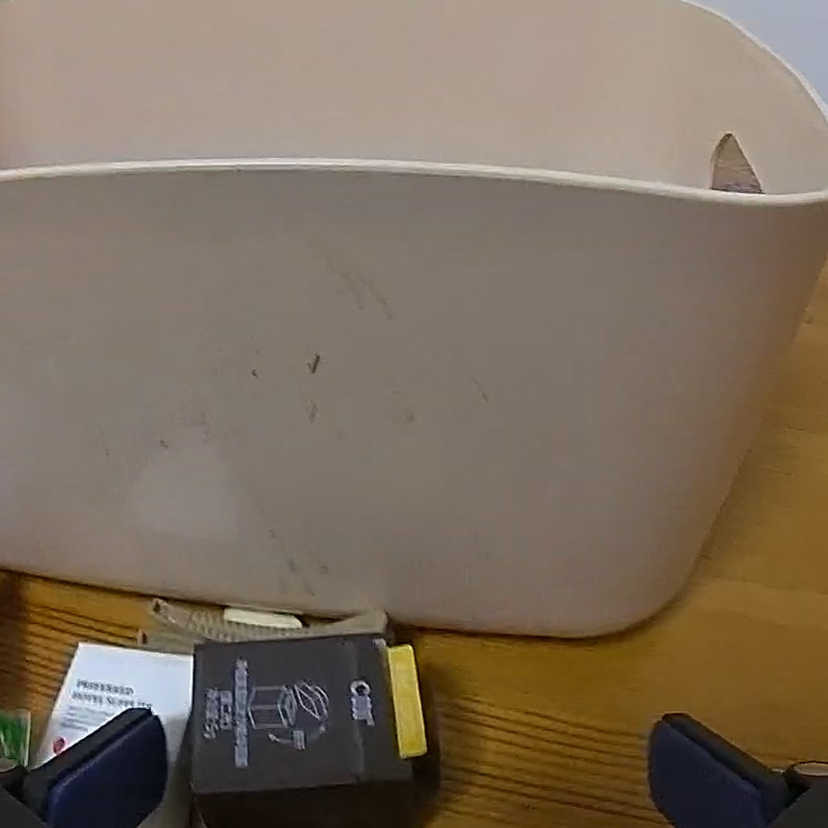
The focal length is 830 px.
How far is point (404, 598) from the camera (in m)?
0.177
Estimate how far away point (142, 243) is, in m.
0.110
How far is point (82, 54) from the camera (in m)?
0.267
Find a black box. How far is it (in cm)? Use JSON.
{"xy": [299, 761], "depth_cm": 14.0}
